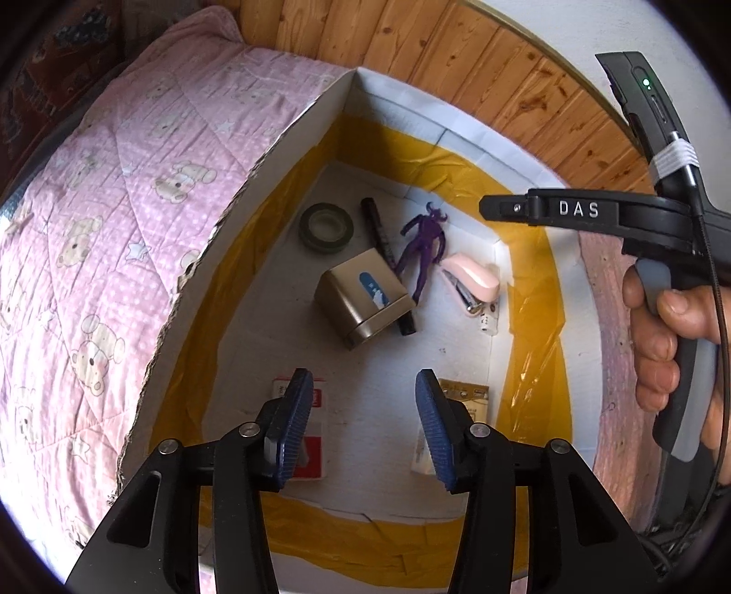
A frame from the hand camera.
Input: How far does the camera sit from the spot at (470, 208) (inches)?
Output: 10.6 inches.
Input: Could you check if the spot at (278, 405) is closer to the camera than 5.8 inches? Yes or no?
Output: Yes.
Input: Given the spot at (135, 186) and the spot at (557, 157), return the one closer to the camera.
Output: The spot at (135, 186).
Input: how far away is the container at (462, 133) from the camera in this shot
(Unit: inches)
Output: 7.7 inches.
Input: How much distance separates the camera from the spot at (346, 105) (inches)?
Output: 7.9 inches.
